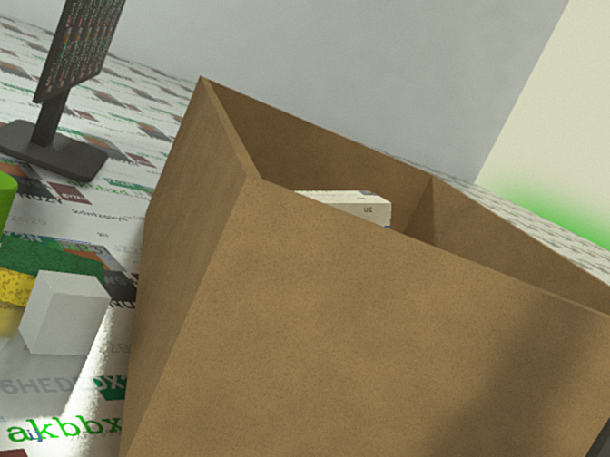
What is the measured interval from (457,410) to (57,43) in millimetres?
627

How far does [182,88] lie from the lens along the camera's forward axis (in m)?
2.825

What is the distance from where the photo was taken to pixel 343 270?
410mm

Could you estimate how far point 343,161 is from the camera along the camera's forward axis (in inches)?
39.68

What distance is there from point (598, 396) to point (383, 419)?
0.518 ft

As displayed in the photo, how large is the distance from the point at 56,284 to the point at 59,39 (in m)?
0.398

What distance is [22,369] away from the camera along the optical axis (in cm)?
49.1

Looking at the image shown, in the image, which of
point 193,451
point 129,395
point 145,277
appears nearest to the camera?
point 193,451

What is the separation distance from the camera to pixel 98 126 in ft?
4.599

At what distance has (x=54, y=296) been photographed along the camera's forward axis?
19.81 inches

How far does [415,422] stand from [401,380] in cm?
3.7

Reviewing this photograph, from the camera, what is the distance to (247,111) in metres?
0.955

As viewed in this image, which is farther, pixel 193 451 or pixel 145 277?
pixel 145 277

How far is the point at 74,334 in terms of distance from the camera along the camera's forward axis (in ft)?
1.741

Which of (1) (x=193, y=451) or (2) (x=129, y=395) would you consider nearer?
(1) (x=193, y=451)

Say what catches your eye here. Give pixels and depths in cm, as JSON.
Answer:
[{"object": "monitor", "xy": [59, 74], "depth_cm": 86.6}, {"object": "block", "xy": [63, 314], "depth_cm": 51.6}]

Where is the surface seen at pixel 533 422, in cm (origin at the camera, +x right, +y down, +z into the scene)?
(16.1, 13.7, 47.7)

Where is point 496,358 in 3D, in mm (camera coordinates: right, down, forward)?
(129, 88, 453)
